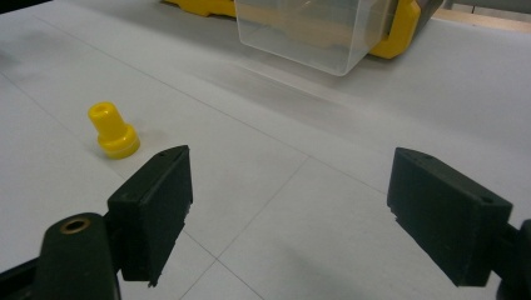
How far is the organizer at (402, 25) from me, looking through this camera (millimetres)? 238 millimetres.
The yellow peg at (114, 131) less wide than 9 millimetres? No.
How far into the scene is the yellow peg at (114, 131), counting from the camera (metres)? 0.188 metres.
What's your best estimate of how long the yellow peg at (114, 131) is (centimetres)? 4.1 centimetres.
